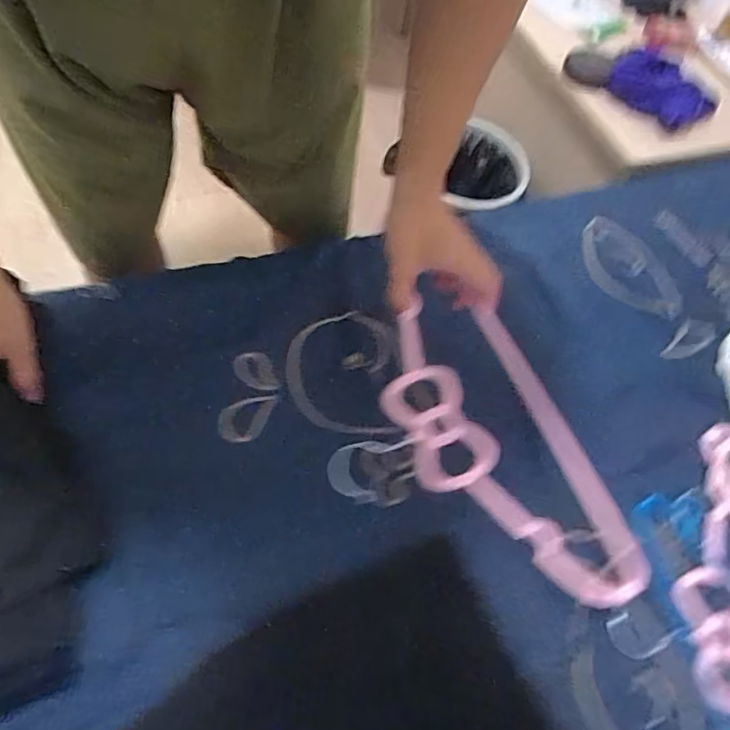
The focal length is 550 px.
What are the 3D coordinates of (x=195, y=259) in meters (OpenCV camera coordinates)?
(-0.390, -0.241, 1.230)

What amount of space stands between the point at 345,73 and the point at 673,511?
0.534 m

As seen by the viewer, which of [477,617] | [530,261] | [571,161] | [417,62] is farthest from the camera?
[571,161]

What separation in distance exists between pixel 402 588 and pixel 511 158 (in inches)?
31.24

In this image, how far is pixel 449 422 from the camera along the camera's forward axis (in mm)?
499

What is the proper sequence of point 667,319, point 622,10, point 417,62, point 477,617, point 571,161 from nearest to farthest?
point 417,62, point 477,617, point 667,319, point 571,161, point 622,10

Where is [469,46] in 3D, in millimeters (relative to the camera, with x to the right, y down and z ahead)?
(78, -240, 414)

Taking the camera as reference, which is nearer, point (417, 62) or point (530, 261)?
point (417, 62)

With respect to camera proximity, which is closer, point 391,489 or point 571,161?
point 391,489

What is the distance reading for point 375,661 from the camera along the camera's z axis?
0.476 metres

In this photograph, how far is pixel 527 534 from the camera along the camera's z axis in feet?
1.570

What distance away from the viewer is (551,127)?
837mm

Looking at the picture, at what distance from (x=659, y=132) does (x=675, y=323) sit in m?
0.311

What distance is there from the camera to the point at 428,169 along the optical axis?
1.515 feet

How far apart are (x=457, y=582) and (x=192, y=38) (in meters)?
0.530

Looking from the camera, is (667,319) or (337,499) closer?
(337,499)

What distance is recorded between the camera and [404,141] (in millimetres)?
468

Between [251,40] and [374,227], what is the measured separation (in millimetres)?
618

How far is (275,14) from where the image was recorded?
463 mm

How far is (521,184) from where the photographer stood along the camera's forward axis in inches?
38.70

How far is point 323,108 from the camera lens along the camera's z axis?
22.11 inches

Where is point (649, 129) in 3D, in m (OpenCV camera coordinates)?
(0.397, -0.330, 0.788)

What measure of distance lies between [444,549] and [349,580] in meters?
0.092
